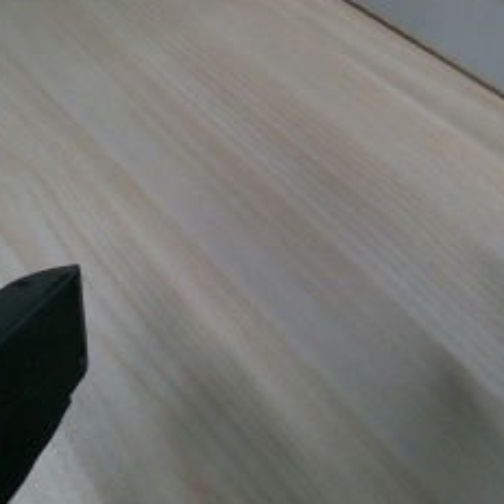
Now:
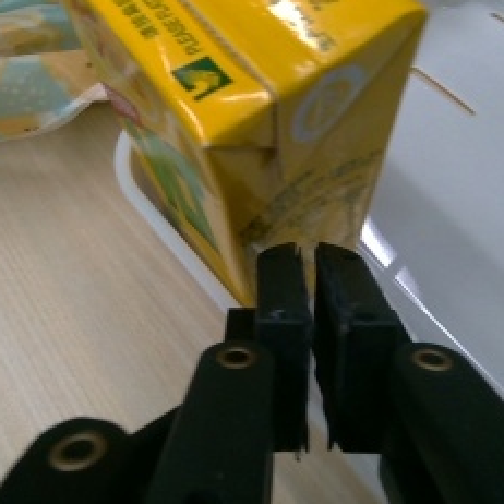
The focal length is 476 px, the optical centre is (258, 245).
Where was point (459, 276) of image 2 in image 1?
out of view
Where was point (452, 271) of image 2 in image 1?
out of view
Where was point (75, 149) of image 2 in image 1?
out of view
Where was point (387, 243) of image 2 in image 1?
out of view
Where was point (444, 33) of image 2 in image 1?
out of view
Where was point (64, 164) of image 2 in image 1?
out of view
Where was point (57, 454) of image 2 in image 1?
on the gripper
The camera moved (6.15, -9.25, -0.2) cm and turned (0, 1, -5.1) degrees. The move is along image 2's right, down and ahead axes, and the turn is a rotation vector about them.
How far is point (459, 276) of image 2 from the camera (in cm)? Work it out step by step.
In image 1: out of view, so can't triangulate
Estimated depth ~ 17.0 cm
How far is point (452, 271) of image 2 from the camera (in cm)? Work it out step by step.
In image 1: out of view, so can't triangulate
Estimated depth ~ 17.0 cm
